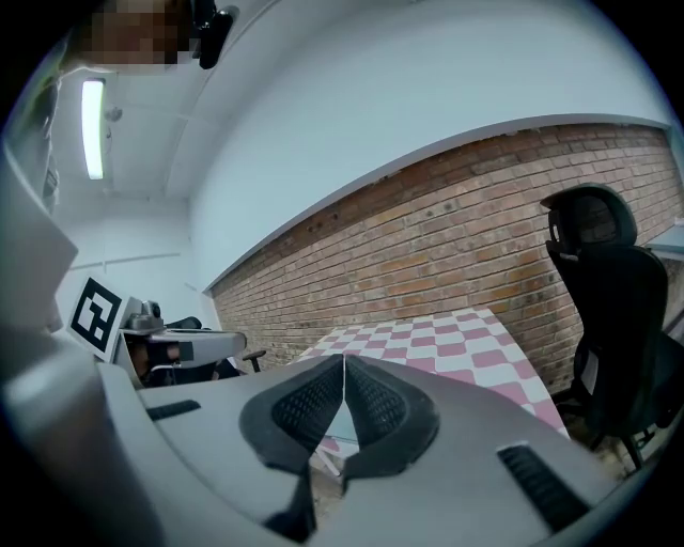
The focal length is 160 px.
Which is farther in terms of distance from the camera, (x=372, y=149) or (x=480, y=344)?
(x=372, y=149)

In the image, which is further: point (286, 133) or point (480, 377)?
point (286, 133)

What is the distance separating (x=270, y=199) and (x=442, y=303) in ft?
3.685

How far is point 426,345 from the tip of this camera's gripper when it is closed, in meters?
0.489

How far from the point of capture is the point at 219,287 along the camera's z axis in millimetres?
1897

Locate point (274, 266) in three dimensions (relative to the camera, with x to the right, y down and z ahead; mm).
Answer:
(-535, -58, 1187)

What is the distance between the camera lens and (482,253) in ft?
1.783

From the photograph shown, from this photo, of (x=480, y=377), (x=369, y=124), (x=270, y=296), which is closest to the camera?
(x=480, y=377)

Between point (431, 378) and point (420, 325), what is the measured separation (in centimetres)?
65.1

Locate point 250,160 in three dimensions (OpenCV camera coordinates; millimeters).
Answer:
(-722, -882, 1002)

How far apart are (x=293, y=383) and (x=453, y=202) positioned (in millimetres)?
787

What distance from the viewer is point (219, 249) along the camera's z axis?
1425 millimetres

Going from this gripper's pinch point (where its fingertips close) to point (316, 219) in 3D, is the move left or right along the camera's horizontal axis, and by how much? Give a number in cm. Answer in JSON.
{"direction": "left", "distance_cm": 15.2}

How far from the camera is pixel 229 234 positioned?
127.1cm

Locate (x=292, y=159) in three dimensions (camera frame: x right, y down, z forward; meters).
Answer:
(-0.296, -0.661, 0.797)

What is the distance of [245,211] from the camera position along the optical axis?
108.8 cm

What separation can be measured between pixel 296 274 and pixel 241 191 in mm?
843

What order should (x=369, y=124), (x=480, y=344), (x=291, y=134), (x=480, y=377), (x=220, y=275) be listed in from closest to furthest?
(x=480, y=377) < (x=480, y=344) < (x=369, y=124) < (x=291, y=134) < (x=220, y=275)

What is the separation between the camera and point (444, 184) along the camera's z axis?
22.70 inches

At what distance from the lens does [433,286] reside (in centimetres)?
66.4

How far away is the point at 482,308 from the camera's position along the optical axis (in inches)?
21.29

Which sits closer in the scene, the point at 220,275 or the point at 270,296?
the point at 270,296

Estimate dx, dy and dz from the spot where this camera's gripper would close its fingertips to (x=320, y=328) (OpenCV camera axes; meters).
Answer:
(-0.148, 0.309, 0.926)

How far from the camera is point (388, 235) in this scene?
0.736 metres

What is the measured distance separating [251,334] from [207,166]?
220.6 centimetres

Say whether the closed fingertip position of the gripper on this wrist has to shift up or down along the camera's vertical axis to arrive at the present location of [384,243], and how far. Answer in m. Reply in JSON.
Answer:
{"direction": "up", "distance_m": 0.201}

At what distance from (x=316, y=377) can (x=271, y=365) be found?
5.966 ft
